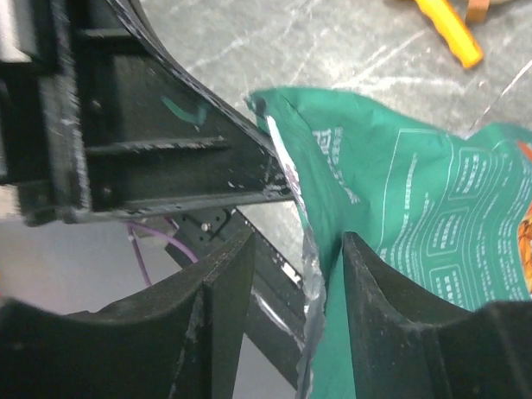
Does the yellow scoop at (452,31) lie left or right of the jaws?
right
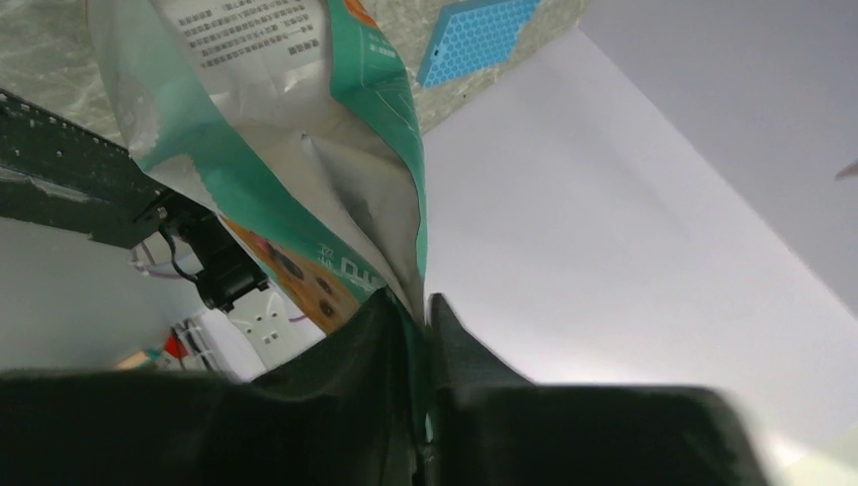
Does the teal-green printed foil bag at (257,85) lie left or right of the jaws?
left
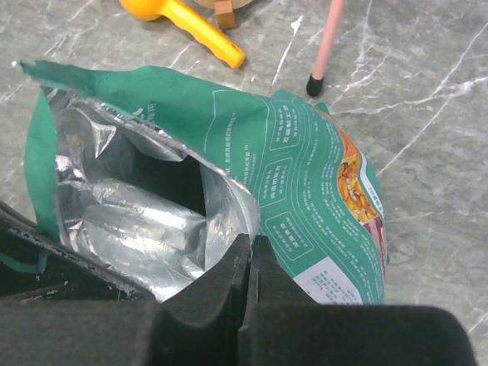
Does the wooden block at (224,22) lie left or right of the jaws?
left
